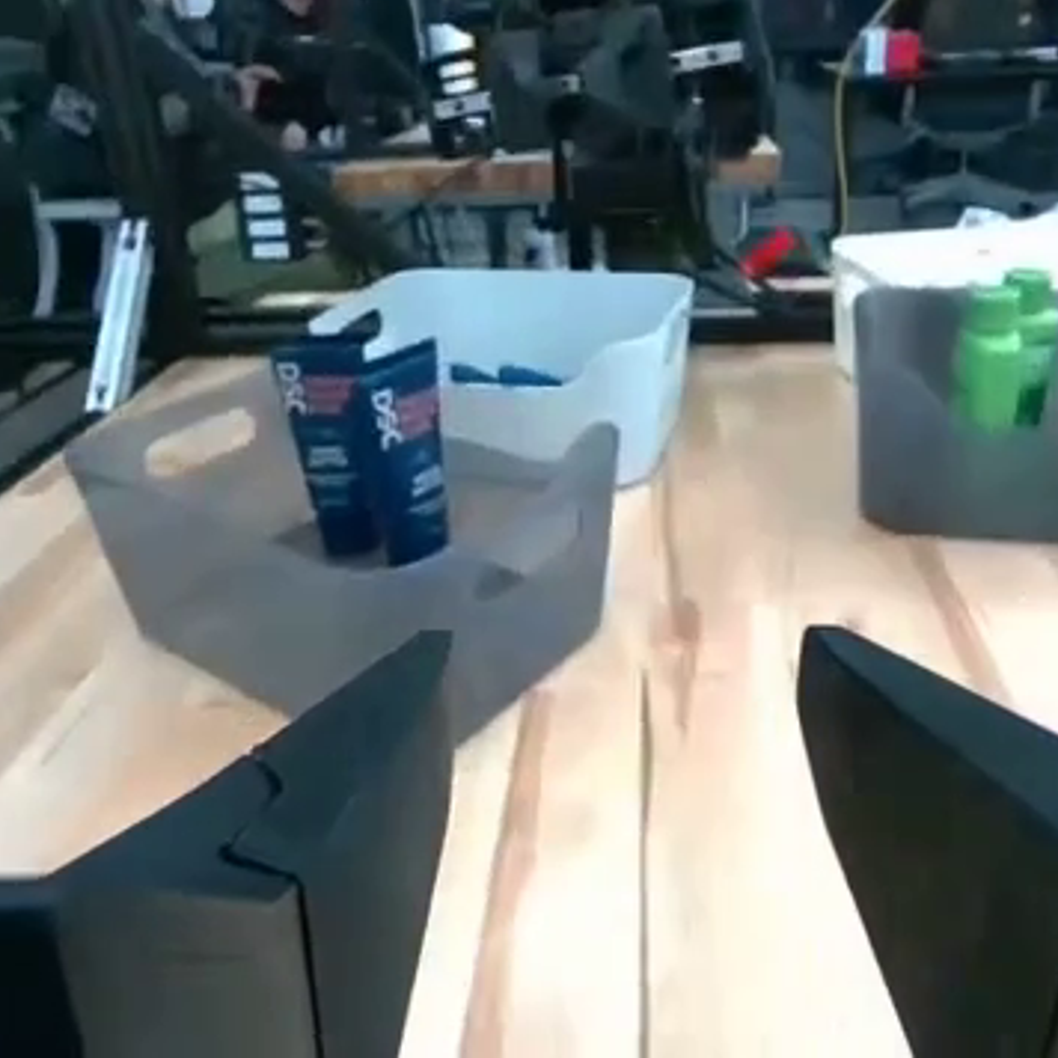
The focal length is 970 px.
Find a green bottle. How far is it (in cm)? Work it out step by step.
Position in the image: (1041, 319)
Edge pixels: (1031, 268), (1043, 404)
Size in the image = sqrt((1043 - 1031)^2 + (404 - 268)^2) = 137 px
Physical size: about 6.7 cm
Depth = focal length * physical size / size in the image = 970 * 6.7 / 137 = 47.4 cm
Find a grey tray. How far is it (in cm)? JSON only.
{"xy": [280, 616], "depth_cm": 31.5}
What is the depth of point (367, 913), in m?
0.072
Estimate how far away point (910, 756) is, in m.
0.085
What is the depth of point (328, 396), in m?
0.425
